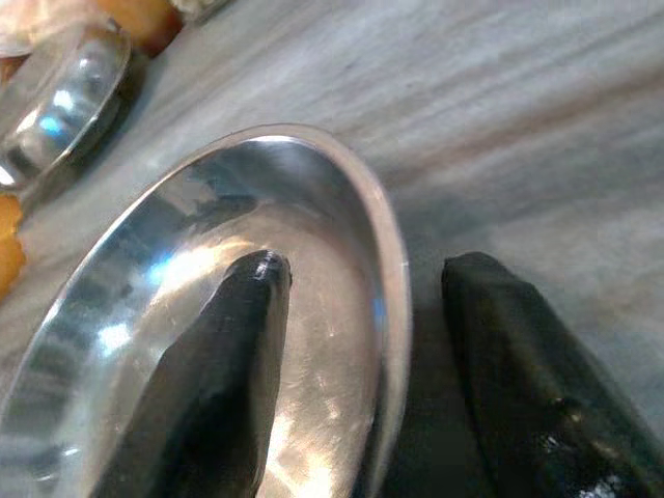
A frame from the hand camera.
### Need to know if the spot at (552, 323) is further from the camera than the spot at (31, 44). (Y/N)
N.

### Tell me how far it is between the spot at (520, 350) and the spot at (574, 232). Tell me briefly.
Around 3.0 cm.

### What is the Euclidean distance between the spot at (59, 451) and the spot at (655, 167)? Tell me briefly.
Straight line: 20.8 cm.

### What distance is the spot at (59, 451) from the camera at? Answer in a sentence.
That's 16.0 cm.

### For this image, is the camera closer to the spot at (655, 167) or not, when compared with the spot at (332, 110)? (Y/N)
Y.

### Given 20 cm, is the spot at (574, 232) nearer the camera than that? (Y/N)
Y.

